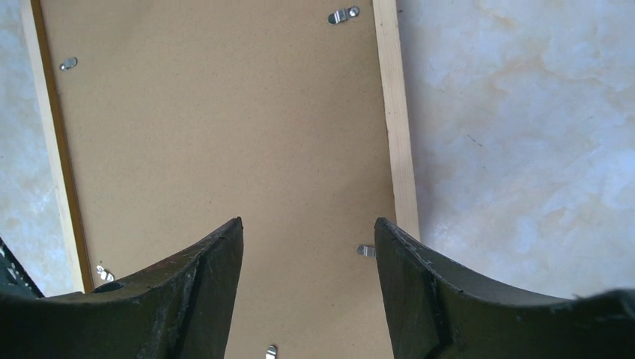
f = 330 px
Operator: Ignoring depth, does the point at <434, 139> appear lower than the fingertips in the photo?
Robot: No.
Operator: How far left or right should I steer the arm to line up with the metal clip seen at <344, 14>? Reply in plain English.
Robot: The off-center distance of the metal clip seen at <344, 14> from the gripper centerline is 0.9 inches to the right.
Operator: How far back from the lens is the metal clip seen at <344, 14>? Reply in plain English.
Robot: In this image, the depth of the metal clip seen at <344, 14> is roughly 9.0 inches.
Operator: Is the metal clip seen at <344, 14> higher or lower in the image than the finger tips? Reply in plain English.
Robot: The metal clip seen at <344, 14> is higher in the image.
